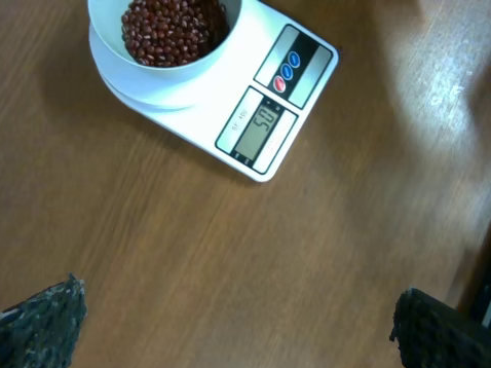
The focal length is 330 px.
(1) Please report the left/right offset of the bowl seen at (99,15) from the gripper.
Solution: Left 4.5 inches
(2) Please report the left/right offset of the scale seen at (236,109) from the gripper.
Solution: Left 0.3 inches
(3) Looking through the gripper camera, what's the vertical distance between the gripper's aim line and the bowl seen at (99,15)?
Solution: Up 3.1 inches
(4) How much more forward travel do the fingers need to be level with the bowl seen at (99,15)?
Solution: 8.7 inches
